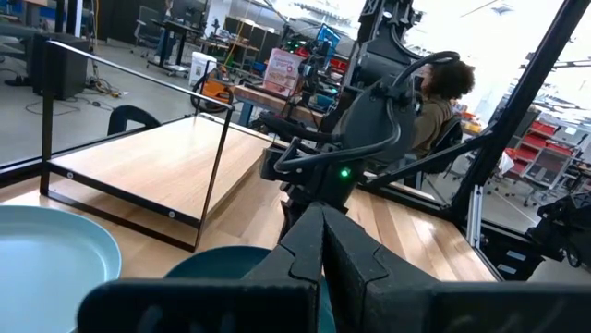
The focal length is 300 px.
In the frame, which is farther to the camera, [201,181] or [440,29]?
[440,29]

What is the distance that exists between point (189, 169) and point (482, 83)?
4945 millimetres

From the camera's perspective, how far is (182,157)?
48.6 cm

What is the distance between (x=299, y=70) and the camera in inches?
78.93

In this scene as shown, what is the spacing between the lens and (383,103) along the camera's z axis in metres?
0.269

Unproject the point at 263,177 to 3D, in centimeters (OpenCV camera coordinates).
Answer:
(-3.6, 0.9, 32.2)

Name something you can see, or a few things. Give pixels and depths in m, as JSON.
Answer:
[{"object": "mint plate", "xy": [46, 264], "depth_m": 0.279}]

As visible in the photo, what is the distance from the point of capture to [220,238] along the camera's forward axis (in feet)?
1.327

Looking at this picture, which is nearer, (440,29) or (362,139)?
(362,139)

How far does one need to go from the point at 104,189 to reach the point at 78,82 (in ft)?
12.750

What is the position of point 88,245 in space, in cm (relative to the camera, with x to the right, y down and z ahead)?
(-21.9, 8.0, 30.9)

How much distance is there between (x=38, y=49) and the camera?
2.926m

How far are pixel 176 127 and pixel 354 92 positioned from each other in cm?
42.7

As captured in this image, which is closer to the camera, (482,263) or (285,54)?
(482,263)

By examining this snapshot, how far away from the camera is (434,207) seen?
0.773 meters

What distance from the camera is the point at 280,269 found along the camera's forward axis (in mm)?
62

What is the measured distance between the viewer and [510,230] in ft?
2.584

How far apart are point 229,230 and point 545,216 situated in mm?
834
